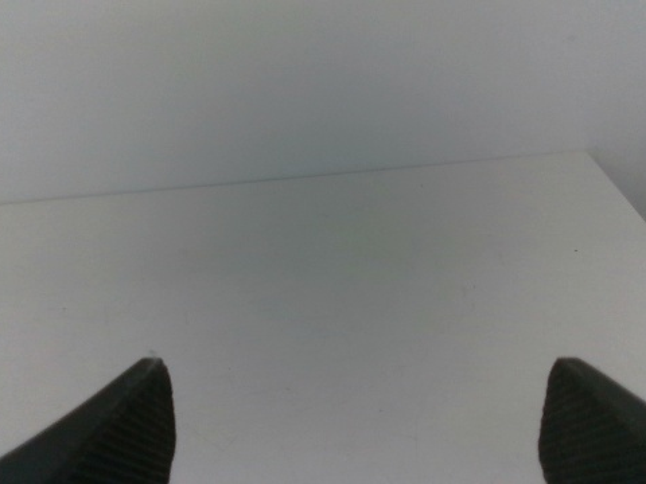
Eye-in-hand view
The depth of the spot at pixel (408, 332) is 401 millimeters.
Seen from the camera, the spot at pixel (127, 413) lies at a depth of 95 millimeters.
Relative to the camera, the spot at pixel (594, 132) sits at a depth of 589 millimeters.
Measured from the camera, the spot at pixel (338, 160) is 623 millimeters away.
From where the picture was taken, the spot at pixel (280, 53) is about 571 millimeters away.
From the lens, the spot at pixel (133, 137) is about 625 millimeters away.
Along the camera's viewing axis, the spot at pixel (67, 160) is 643 millimeters out.
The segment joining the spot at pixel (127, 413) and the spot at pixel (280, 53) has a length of 518 millimeters.
